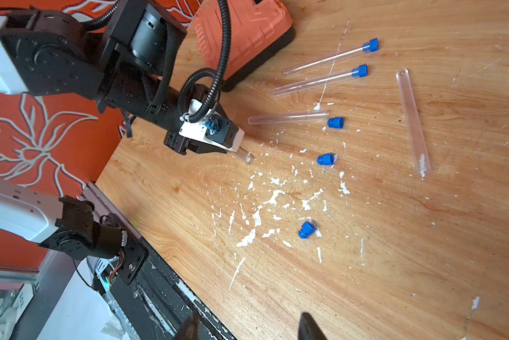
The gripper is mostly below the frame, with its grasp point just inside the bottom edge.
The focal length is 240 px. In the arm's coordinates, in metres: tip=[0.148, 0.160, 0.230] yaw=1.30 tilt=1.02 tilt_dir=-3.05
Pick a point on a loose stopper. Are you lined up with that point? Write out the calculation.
Loose stopper: pixel (335, 122)
Going straight down, the gripper lands at: (348, 321)
Offset right in the image ≈ 0.025 m (measured in the arm's xy plane; from this camera angle, the point appears left of the landing spot)
Offset up in the image ≈ 0.243 m
Image right, in the arm's axes = (cos(yaw), sin(yaw)) = (cos(1.30), sin(1.30)) = (0.267, 0.964)
Image up, in the arm's axes = (-sin(yaw), cos(yaw)) = (-0.964, 0.267)
Move = offset right · image right + offset up · image up = 0.025 · (0.267, 0.964) + 0.243 · (-0.964, 0.267) = (-0.228, 0.089) m
New position = tip + move = (0.148, 0.160) + (-0.228, 0.089) = (-0.080, 0.249) m
Distance to move = √((-0.228)² + 0.089²) = 0.245 m
Lined up (within 0.02 m)? 0.245 ≥ 0.02, so no
